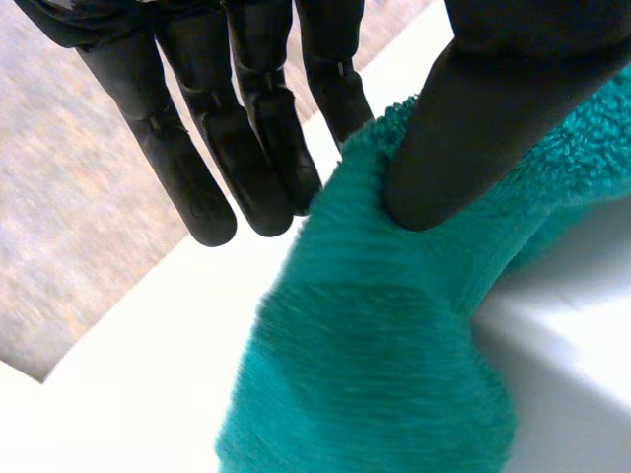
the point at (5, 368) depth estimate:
51.7 cm.
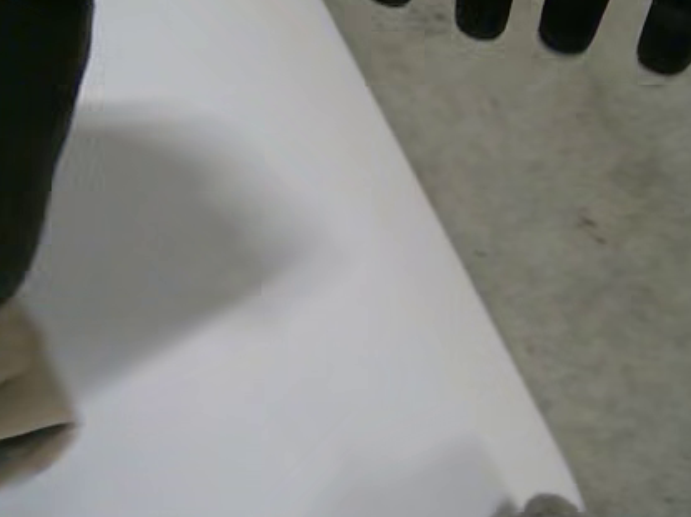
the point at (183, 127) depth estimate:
26.4 cm.
